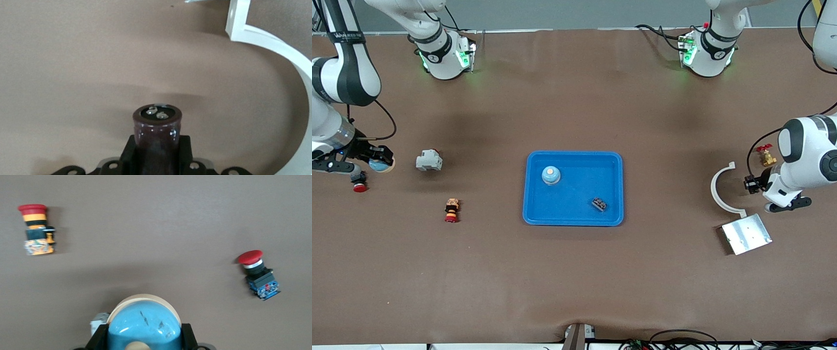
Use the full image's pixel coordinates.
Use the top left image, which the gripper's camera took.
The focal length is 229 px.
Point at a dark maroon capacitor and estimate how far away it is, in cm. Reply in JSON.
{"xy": [156, 150], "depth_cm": 13.3}
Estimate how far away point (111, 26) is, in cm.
16.3
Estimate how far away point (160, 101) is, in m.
0.18
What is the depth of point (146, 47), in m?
0.17
